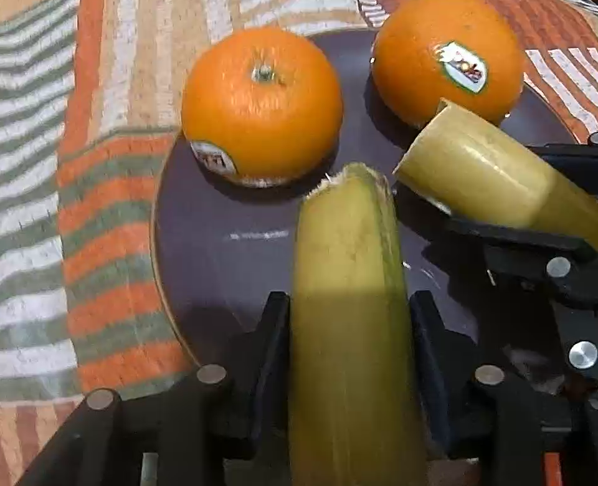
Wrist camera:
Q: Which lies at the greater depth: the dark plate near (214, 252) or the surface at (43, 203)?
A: The surface at (43, 203).
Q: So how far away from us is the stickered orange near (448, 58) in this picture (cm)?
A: 12.0 cm.
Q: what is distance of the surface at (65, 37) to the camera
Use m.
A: 0.206 m.
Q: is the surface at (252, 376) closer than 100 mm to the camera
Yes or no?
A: Yes.
